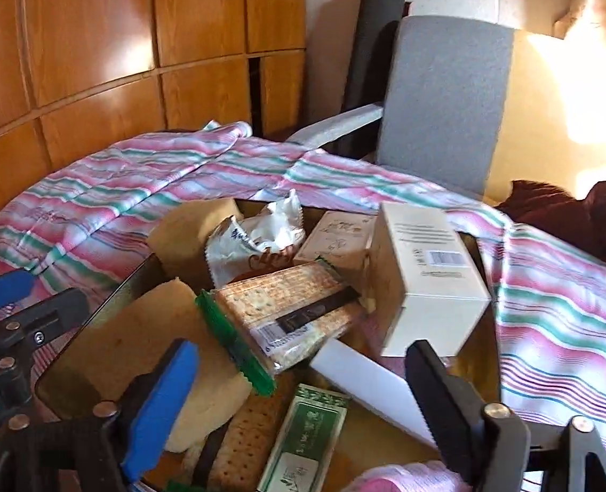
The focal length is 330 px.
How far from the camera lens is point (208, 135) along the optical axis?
61.8cm

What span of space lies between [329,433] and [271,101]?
1208 mm

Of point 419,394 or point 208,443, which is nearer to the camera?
point 419,394

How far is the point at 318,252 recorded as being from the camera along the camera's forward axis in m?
0.236

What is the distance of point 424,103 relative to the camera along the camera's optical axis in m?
0.840

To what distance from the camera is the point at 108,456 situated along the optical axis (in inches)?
1.96

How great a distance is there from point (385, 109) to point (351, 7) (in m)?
0.532

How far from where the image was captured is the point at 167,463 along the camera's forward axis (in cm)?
14.4

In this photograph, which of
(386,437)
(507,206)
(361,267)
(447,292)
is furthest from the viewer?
(507,206)

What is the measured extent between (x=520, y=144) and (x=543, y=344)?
28.29 inches

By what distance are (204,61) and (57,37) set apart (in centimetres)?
47.7

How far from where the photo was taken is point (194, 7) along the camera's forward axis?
739 mm

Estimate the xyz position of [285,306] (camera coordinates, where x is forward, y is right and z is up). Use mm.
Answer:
(163, -9, -30)

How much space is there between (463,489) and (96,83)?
923 millimetres

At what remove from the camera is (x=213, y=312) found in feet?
0.473

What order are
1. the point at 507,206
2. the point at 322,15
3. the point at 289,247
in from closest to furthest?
the point at 289,247, the point at 507,206, the point at 322,15

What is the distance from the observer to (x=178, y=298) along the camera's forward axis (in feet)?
0.522

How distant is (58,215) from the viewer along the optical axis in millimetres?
386

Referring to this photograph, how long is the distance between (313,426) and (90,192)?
1.663 feet

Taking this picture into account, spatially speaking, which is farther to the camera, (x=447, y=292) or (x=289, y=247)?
(x=289, y=247)

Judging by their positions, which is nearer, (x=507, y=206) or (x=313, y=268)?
(x=313, y=268)

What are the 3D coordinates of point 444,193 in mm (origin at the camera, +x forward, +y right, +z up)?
(425, 197, 74)

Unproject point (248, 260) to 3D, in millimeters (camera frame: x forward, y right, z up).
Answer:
(230, -38, -11)
